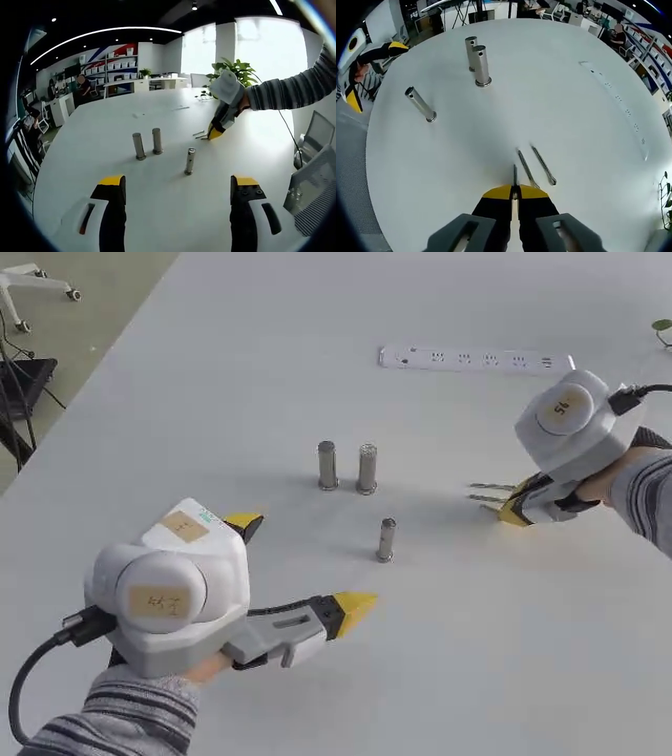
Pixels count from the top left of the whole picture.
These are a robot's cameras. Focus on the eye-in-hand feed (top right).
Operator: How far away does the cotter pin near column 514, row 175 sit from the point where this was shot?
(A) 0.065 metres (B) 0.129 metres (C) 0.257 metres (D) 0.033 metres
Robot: B
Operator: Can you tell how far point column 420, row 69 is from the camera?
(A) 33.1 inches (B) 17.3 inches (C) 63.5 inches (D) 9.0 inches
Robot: D
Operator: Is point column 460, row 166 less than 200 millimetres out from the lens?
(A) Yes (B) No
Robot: A
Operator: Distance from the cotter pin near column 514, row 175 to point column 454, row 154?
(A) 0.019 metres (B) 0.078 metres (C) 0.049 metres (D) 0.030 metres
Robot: B
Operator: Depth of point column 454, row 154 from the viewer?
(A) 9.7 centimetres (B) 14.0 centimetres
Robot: B
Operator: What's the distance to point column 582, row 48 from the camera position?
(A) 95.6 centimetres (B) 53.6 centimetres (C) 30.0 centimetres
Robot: C
